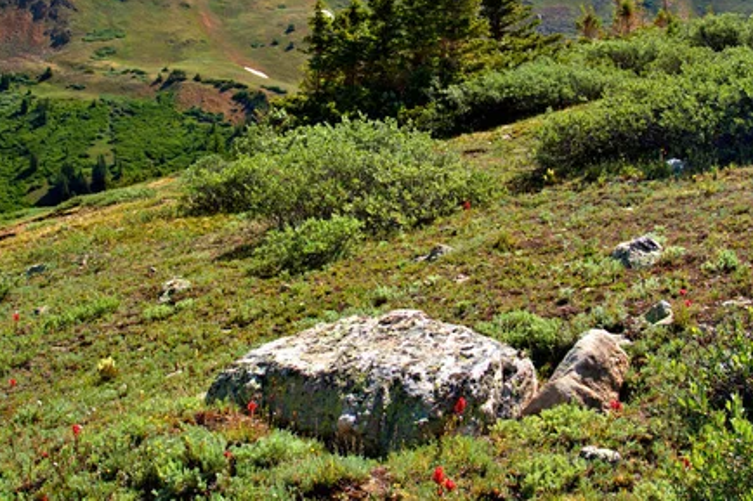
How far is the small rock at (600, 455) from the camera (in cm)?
509.8
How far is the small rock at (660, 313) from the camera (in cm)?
703.1
